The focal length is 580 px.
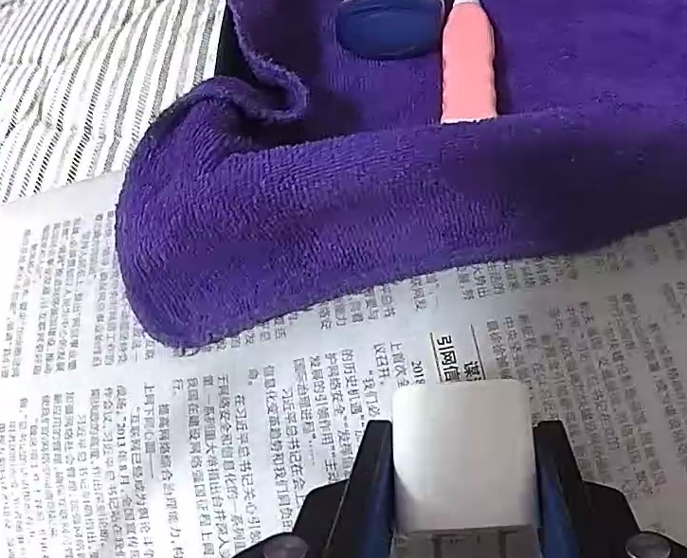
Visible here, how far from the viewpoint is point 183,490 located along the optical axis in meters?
0.128

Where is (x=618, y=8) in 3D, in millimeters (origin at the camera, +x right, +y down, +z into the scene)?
(101, -106, 188)

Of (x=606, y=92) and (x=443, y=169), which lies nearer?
(x=443, y=169)

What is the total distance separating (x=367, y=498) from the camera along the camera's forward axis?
9.0 cm

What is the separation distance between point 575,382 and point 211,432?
8.7 cm

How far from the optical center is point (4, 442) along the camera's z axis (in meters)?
0.141

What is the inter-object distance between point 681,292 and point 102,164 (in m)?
0.191

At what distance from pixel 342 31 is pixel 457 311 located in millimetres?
103

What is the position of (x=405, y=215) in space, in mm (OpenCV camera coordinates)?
(14, -14, 132)

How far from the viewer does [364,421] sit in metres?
0.130

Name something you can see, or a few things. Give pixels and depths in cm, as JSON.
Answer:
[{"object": "purple terry towel", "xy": [615, 88], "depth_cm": 16.5}, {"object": "printed newspaper sheet", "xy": [245, 391], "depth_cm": 13.9}, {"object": "striped bed", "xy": [92, 32], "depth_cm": 24.9}, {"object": "pink plastic utility knife", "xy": [469, 60], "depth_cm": 16.3}, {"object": "small white plastic plug-in cube", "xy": [461, 456], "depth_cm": 9.8}]

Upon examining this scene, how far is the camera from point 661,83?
0.539 feet

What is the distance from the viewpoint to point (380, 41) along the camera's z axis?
0.181 meters

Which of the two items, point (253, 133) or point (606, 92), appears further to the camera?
point (606, 92)

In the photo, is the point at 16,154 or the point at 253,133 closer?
the point at 253,133

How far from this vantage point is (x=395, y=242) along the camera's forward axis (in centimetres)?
13.7

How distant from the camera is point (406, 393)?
0.353ft

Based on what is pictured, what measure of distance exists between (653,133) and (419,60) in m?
0.091
